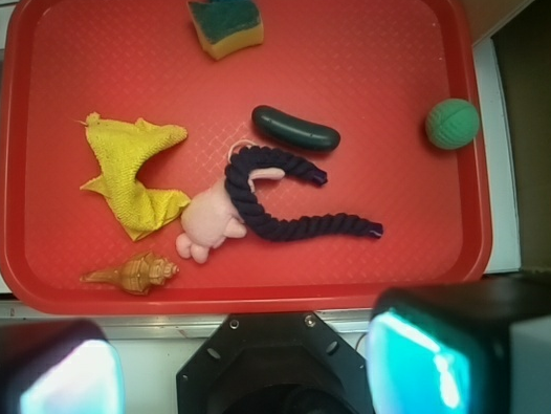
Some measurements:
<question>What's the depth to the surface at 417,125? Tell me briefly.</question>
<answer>Looks like 12.4 in.</answer>
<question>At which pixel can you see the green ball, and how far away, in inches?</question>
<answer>452,123, 11.1 in</answer>
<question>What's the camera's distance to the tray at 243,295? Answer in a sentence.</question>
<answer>I'd estimate 10.9 in.</answer>
